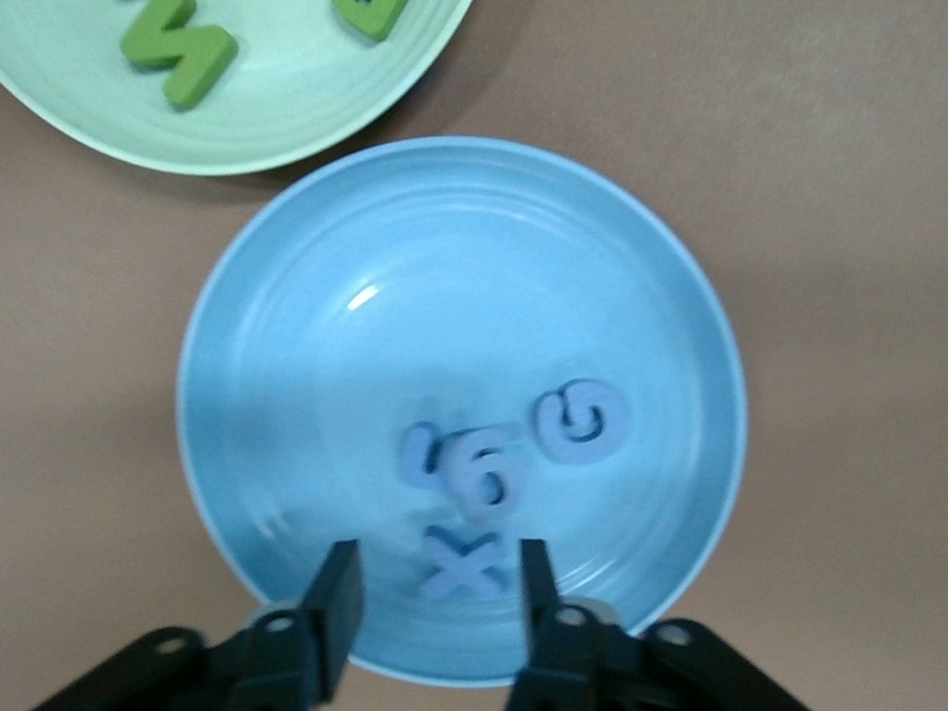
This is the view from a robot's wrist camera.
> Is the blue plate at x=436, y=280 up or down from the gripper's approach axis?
up
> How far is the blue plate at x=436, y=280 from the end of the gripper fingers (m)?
0.106 meters
